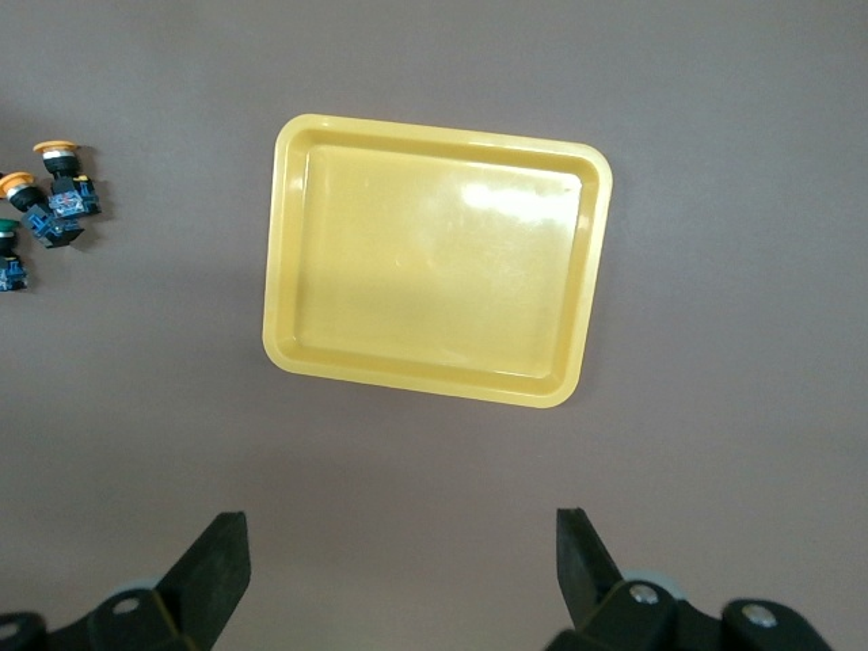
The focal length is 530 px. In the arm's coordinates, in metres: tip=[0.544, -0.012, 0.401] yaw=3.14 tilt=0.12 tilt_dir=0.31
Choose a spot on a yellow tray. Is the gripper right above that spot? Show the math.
Yellow tray: pixel (436, 251)
Spot straight below the gripper: (466, 325)
Gap right in the image ~ -0.031 m
Gap up in the image ~ 0.078 m
Image right, in the arm's axes = (cos(yaw), sin(yaw)) = (cos(3.14), sin(3.14)) = (-1.000, 0.002)
Image up, in the arm's axes = (-sin(yaw), cos(yaw)) = (-0.002, -1.000)
Move = gap right * image right + gap up * image up = -0.031 * (-1.000, 0.002) + 0.078 * (-0.002, -1.000) = (0.031, -0.078) m
Target = tip + move = (0.544, -0.012) + (0.031, -0.078) = (0.575, -0.090) m
Length of the move = sqrt(0.031**2 + (-0.078)**2) = 0.084 m
Lined up (within 0.02 m)? 0.084 >= 0.02, so no
